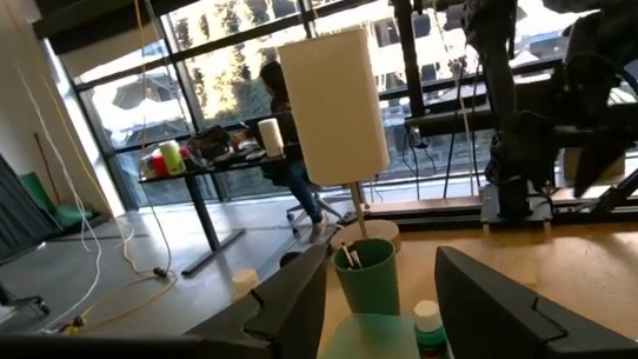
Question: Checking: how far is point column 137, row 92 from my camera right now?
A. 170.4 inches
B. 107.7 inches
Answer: A

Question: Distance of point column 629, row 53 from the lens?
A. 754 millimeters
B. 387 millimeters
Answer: B

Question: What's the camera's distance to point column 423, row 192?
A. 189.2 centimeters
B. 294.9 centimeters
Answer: B

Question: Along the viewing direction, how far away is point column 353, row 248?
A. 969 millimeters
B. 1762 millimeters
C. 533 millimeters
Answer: C

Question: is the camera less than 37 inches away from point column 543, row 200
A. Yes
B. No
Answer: A

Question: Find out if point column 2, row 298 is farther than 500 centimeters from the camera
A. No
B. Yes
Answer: A

